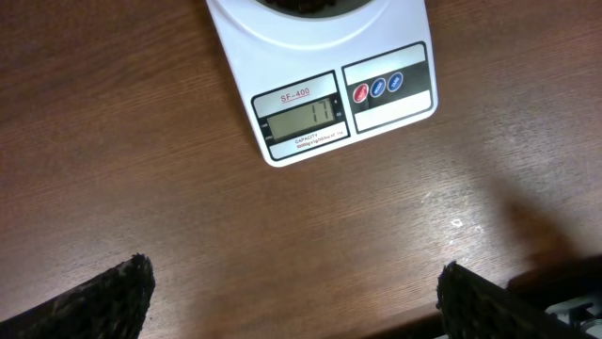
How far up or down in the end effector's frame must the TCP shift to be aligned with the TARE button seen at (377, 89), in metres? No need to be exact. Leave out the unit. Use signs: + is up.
0.02

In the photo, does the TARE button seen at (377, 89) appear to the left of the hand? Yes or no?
No

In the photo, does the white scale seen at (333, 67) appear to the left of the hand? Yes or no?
No

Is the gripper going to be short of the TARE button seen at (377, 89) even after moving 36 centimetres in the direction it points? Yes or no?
No

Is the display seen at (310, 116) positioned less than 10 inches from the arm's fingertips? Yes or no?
Yes

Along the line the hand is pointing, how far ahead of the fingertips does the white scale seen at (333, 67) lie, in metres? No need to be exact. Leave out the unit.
0.17

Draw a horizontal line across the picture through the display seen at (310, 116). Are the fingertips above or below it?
Below

